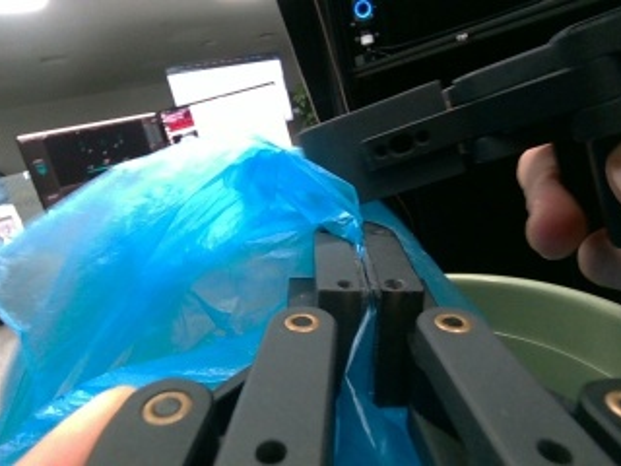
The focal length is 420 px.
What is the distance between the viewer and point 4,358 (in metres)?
2.48

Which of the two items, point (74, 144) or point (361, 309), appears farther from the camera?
point (74, 144)

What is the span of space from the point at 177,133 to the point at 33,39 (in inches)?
124.67

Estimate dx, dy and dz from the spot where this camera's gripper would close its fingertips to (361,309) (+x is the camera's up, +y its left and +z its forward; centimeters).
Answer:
(-0.8, 0.1, -3.2)

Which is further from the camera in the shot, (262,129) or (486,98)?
(262,129)

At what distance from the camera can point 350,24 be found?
4.761 ft

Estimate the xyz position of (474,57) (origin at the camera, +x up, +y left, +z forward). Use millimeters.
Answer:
(496, -463, 1178)

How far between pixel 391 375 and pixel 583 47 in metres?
0.09

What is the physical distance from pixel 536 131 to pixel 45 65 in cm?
530.6

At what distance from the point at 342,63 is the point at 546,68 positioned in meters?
1.48

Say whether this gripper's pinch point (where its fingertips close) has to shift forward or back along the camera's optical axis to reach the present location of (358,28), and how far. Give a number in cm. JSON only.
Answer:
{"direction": "forward", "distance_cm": 133.3}

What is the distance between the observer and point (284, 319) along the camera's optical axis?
0.07 metres

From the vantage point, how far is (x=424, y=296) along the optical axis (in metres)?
0.08

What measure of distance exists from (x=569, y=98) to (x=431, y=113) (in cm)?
3.5

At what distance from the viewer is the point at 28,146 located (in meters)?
1.68

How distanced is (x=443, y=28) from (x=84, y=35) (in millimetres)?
4209

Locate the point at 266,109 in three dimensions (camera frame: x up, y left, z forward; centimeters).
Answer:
(64.1, 22.6, 218.4)

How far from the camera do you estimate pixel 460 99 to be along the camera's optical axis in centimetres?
12.3

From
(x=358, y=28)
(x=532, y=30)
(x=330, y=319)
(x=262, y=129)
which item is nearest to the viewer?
(x=330, y=319)

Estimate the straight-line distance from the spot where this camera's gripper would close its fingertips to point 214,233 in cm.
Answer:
4.2

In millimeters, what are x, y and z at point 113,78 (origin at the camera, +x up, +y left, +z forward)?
(1717, 2188, 4651)

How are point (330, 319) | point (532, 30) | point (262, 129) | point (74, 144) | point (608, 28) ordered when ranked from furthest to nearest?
point (262, 129), point (74, 144), point (532, 30), point (608, 28), point (330, 319)

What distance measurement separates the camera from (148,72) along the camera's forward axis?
482.3 centimetres

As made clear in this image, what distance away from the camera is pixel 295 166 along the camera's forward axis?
0.396ft

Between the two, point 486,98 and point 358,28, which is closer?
point 486,98

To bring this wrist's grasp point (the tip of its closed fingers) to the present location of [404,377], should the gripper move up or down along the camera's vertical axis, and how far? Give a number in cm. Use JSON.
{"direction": "down", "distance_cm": 2.1}

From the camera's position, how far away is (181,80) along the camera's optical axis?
437.7 centimetres
